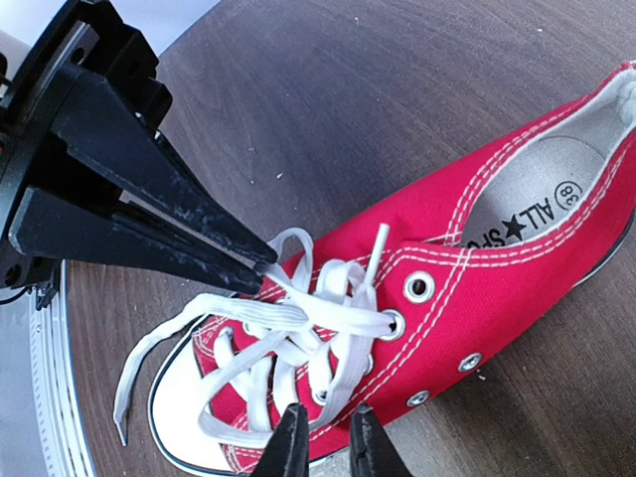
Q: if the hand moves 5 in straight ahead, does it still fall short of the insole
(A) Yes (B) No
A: B
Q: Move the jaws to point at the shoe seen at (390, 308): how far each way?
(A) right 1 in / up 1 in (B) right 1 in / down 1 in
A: A
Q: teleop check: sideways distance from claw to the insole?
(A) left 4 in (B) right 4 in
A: B
